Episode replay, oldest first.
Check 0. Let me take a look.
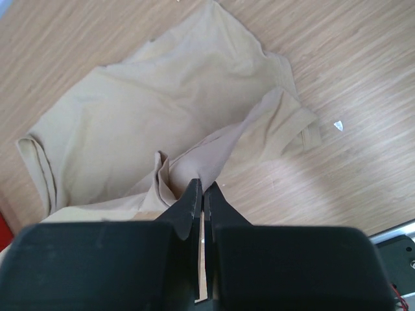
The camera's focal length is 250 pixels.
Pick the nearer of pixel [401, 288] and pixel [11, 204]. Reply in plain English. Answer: The nearer to the camera, of pixel [401, 288] and pixel [11, 204], is pixel [401, 288].
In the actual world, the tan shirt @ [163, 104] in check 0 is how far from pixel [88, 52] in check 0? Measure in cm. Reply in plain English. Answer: The direct distance between the tan shirt @ [163, 104] in check 0 and pixel [88, 52] in check 0 works out to 18.4 centimeters.
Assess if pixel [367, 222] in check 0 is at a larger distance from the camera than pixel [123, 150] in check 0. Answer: nope
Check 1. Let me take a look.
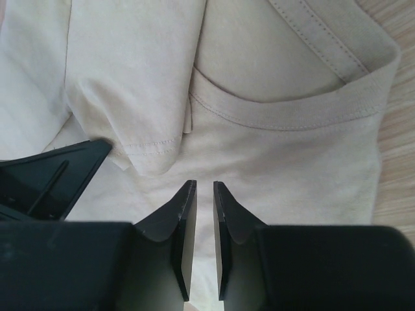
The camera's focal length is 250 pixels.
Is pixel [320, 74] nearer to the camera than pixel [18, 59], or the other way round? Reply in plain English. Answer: Between pixel [18, 59] and pixel [320, 74], the one closer to the camera is pixel [320, 74].
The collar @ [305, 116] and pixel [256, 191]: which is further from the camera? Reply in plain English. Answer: Checking the collar @ [305, 116] against pixel [256, 191], the farther from the camera turns out to be pixel [256, 191].
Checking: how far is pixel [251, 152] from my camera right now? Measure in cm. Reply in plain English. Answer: Pixel [251, 152] sits 16.8 centimeters from the camera.
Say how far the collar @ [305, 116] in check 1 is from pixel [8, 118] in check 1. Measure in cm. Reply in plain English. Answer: The actual distance between the collar @ [305, 116] in check 1 and pixel [8, 118] in check 1 is close to 43.5 centimeters.
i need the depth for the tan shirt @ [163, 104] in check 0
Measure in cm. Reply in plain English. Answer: The camera sees the tan shirt @ [163, 104] in check 0 at a depth of 42.6 centimeters.
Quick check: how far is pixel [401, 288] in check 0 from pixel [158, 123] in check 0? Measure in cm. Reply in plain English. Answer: The vector from pixel [401, 288] in check 0 to pixel [158, 123] in check 0 has a length of 42.4 centimeters.
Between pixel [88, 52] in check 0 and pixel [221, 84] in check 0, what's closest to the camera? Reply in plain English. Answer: Out of pixel [88, 52] in check 0 and pixel [221, 84] in check 0, closest to the camera is pixel [221, 84] in check 0.
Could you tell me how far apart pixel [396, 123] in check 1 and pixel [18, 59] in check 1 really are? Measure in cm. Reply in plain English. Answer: Pixel [396, 123] in check 1 and pixel [18, 59] in check 1 are 35.7 centimeters apart.
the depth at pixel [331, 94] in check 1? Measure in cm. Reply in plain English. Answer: Relative to the camera, pixel [331, 94] in check 1 sits at a depth of 12.4 centimeters.
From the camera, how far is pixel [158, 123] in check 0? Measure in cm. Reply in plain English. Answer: The estimated depth of pixel [158, 123] in check 0 from the camera is 43.4 centimeters.
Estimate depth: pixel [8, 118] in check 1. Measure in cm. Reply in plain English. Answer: The image puts pixel [8, 118] in check 1 at a depth of 38.3 centimeters.
